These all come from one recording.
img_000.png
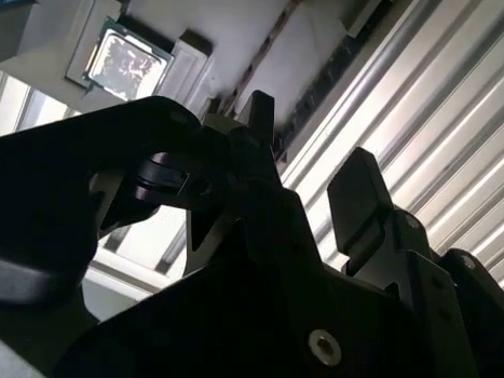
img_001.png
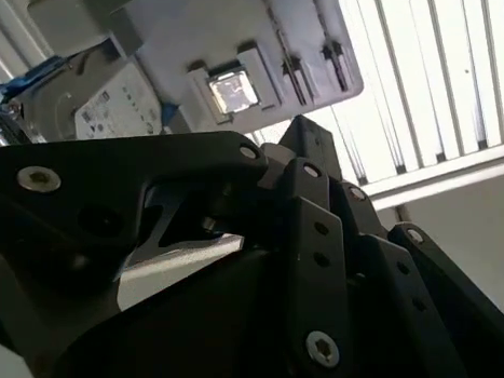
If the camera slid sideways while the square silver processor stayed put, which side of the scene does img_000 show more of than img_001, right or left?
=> right
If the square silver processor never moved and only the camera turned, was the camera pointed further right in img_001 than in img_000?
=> no
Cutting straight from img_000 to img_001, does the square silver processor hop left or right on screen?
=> right
